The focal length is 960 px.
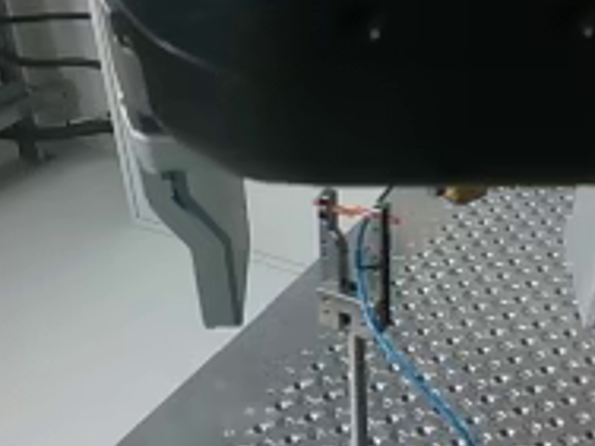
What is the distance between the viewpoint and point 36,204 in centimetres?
224.4

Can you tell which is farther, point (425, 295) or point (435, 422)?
point (425, 295)

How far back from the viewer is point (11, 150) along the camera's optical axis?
241.9cm

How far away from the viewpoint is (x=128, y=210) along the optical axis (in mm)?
2189

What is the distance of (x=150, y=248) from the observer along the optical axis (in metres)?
2.042

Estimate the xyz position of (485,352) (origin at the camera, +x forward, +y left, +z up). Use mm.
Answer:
(573, -113, -78)

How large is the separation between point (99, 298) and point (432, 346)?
54.91 inches

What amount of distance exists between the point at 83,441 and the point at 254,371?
1.075 m

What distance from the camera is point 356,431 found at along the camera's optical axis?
18.35 inches

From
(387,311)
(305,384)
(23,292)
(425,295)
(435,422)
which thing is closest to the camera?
(387,311)

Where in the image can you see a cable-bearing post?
(359, 415)

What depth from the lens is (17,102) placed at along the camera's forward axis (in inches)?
88.93

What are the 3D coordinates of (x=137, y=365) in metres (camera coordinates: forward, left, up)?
(1.714, 0.283, -0.253)

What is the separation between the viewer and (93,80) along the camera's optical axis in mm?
2269

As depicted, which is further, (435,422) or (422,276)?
(422,276)

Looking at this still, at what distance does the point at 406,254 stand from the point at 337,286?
255 mm

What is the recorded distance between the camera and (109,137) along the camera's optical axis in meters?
2.490

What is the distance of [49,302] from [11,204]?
0.440m
